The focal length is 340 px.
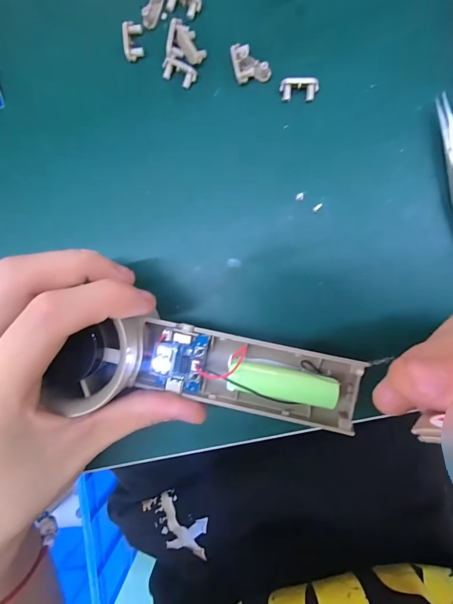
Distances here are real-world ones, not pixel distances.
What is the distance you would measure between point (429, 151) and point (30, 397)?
21.7 cm

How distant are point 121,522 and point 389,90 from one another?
0.43 m

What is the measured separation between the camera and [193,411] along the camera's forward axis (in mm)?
159

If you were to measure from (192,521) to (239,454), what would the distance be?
0.08m

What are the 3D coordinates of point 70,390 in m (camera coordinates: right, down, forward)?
(-0.068, 0.039, 0.146)

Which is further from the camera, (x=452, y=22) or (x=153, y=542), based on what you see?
(x=153, y=542)

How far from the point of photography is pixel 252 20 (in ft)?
0.59

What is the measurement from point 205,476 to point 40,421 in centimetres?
23.7

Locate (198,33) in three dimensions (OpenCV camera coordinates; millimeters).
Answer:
(-15, -146, 182)

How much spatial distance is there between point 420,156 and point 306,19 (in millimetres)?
94

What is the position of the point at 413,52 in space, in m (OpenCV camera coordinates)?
(0.096, -0.128, 0.173)

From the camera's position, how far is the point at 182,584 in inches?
12.68

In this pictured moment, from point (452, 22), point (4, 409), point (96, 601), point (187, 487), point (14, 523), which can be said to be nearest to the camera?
point (4, 409)

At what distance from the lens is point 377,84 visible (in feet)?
0.58

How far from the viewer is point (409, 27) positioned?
0.17 metres

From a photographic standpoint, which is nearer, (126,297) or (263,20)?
(126,297)

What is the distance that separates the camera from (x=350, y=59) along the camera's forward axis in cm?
17.7

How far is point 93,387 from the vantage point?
0.499 feet

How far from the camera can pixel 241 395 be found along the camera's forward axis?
16.5cm

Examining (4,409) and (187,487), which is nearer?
(4,409)

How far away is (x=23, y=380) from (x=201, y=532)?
0.28m

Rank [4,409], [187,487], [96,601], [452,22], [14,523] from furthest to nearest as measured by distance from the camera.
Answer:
[96,601], [187,487], [452,22], [14,523], [4,409]

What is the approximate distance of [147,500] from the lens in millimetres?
333
